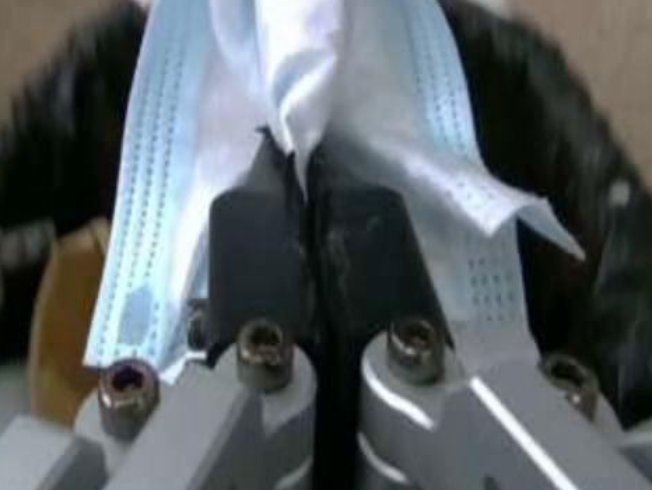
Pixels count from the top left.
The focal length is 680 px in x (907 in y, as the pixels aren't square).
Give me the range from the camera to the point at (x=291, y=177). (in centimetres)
12.9 centimetres
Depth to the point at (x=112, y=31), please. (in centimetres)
27.4 centimetres
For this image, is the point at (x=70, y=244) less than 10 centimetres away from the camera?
no
